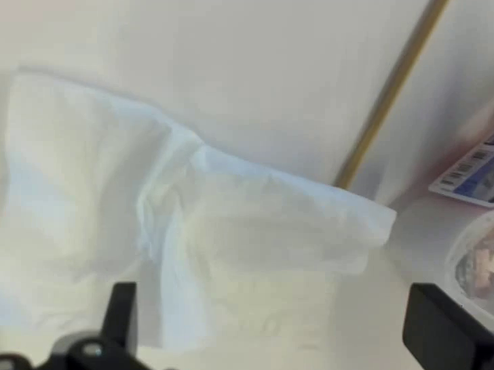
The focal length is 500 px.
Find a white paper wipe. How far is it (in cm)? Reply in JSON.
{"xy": [138, 207], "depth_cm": 21.3}
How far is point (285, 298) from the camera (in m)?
0.265
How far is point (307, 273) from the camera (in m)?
0.265
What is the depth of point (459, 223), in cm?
22.1
